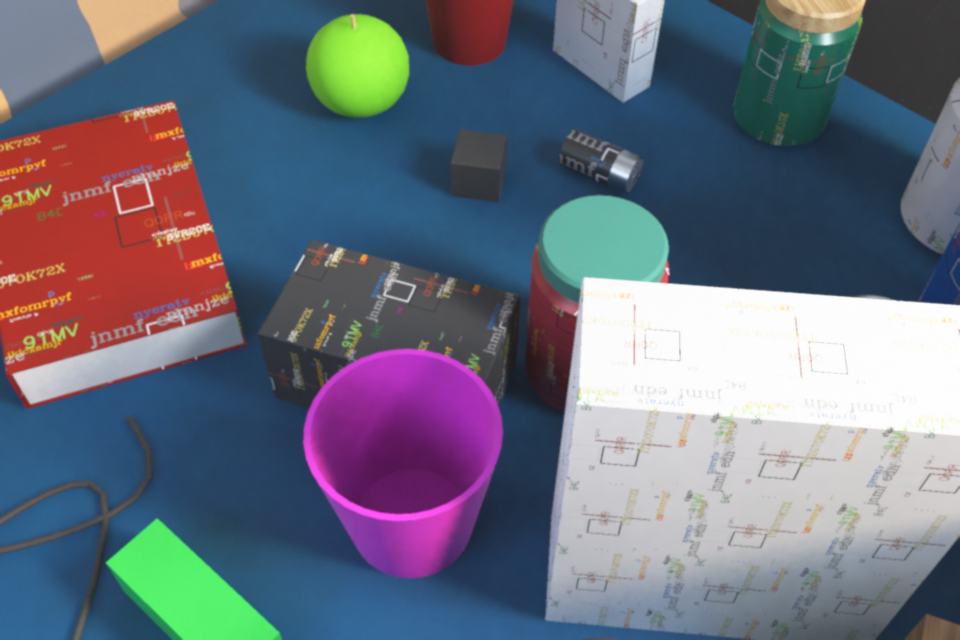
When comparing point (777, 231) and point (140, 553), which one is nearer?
point (140, 553)

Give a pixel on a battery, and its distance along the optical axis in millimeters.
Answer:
(601, 161), 709 millimeters

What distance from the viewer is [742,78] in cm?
73.7

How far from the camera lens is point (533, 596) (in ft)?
1.821

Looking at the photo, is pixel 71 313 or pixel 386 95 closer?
pixel 71 313

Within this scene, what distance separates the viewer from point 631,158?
0.706m

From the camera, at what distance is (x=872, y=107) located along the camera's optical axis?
774mm

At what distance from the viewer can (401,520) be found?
47.7 centimetres

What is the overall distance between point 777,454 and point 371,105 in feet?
1.399

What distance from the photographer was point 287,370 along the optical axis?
0.595 m

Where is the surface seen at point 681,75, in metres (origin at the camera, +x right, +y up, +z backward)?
(0.147, 0.178, -0.794)

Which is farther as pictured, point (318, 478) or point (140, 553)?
point (140, 553)

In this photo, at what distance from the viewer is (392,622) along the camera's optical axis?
21.51 inches

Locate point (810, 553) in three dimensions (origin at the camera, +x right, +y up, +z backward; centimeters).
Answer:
(13.9, -9.9, -46.1)

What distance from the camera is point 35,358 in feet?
1.962

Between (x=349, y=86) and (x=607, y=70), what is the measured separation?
0.604 feet

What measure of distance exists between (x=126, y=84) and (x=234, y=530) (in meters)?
0.371

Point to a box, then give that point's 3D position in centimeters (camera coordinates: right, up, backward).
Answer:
(381, 315), at (-5.2, 0.2, -58.1)

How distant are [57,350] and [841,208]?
1.615ft
